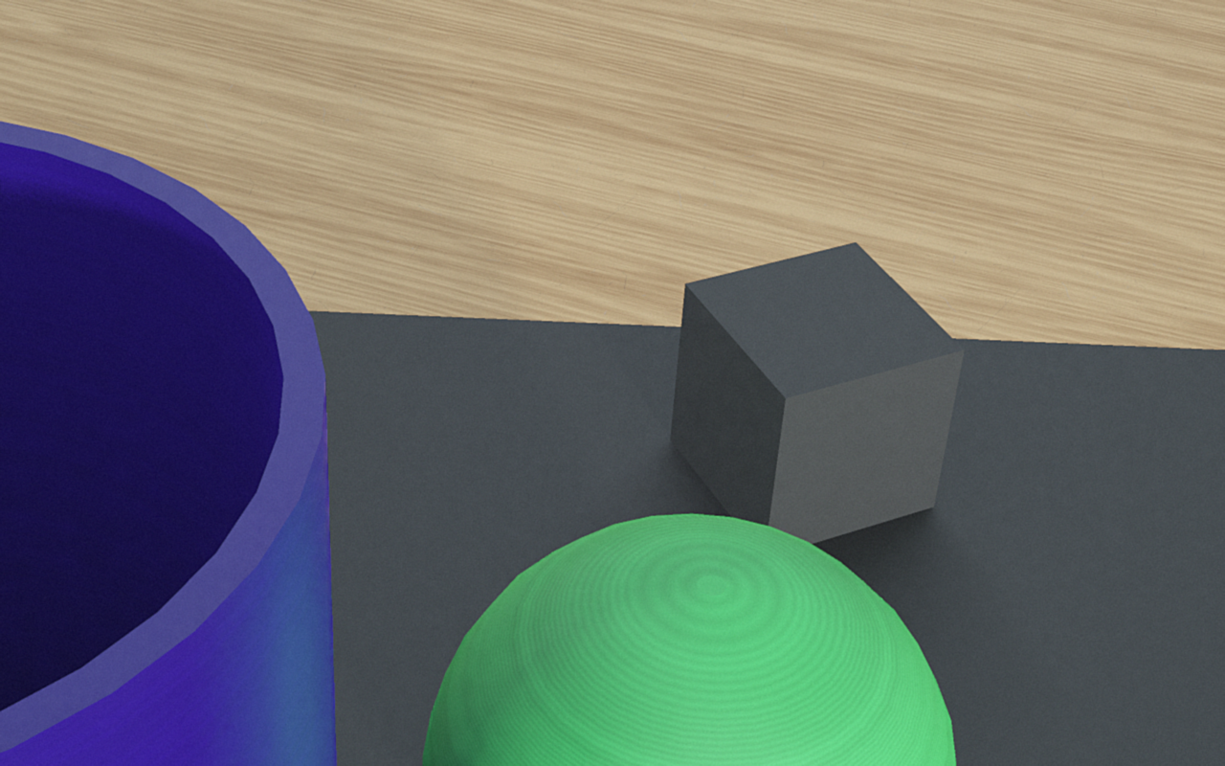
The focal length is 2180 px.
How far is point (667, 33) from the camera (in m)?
1.145
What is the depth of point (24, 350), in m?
0.195
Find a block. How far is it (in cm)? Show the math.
Pixel: (813, 394)
Edges: (676, 378), (953, 404)
Size in the image = sqrt((953 - 676)^2 + (404 - 378)^2) = 278 px
Real size ≈ 4.0 cm
Distance from the camera = focal length * real size / size in the image = 2180 * 4.0 / 278 = 31.4 cm
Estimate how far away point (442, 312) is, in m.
0.936
